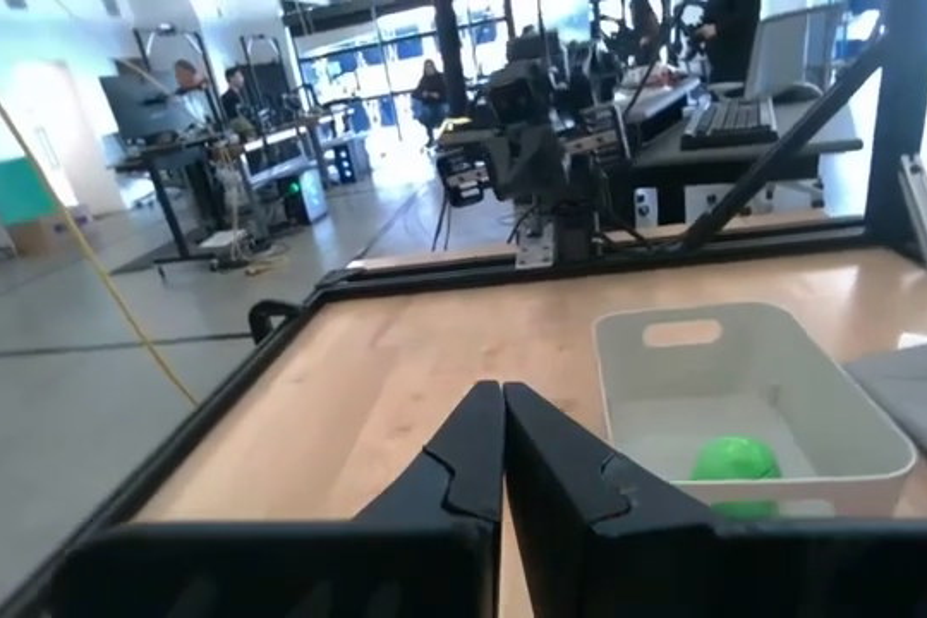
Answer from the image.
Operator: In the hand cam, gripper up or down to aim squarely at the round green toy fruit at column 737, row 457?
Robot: Down.
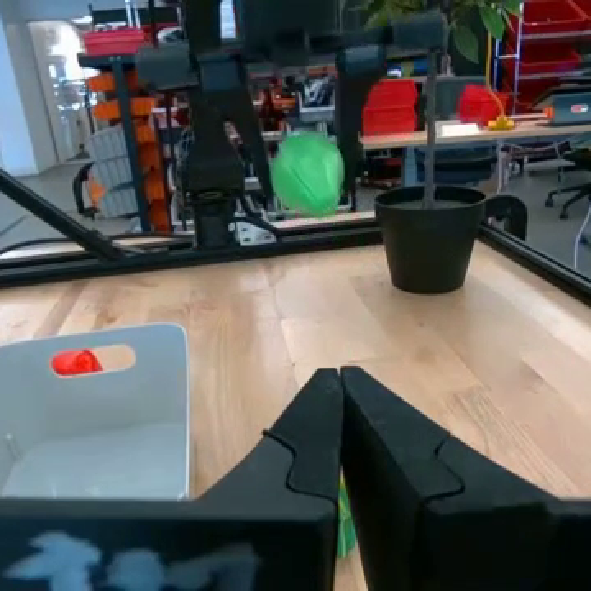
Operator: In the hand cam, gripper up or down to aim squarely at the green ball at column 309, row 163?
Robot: Up.
